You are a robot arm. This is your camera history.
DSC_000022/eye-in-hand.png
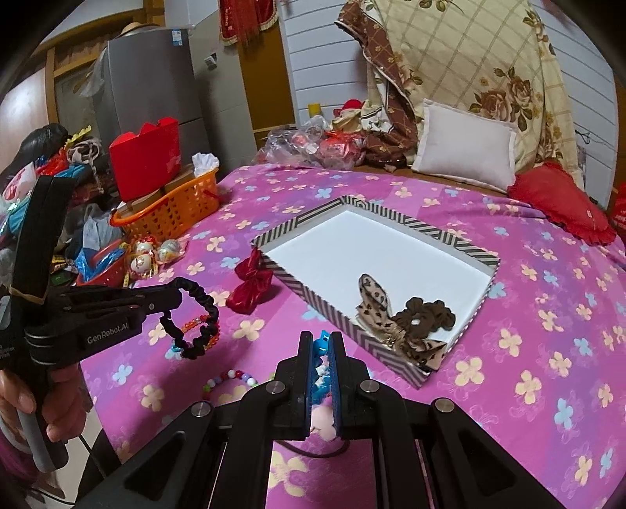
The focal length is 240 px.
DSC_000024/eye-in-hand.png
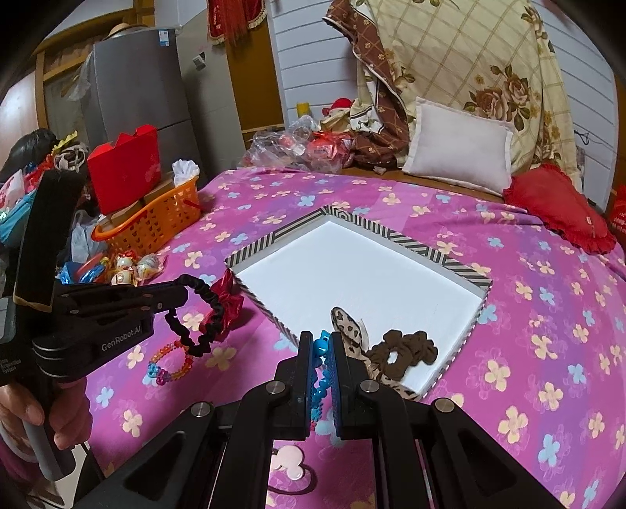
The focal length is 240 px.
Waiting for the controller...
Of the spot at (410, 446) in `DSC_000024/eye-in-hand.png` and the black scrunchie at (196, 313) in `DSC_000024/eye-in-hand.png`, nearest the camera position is the spot at (410, 446) in `DSC_000024/eye-in-hand.png`.
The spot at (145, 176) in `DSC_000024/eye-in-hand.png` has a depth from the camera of 448 millimetres.
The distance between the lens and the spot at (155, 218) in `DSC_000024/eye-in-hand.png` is 480 millimetres.
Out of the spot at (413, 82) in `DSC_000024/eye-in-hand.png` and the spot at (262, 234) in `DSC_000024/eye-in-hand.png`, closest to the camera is the spot at (262, 234) in `DSC_000024/eye-in-hand.png`.
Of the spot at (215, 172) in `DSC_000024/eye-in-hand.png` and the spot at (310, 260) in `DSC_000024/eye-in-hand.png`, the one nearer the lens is the spot at (310, 260) in `DSC_000024/eye-in-hand.png`.
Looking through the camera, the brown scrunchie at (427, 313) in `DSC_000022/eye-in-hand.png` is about 236 millimetres away.
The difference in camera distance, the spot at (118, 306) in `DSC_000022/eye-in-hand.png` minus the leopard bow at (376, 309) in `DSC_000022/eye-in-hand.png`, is -140 millimetres.
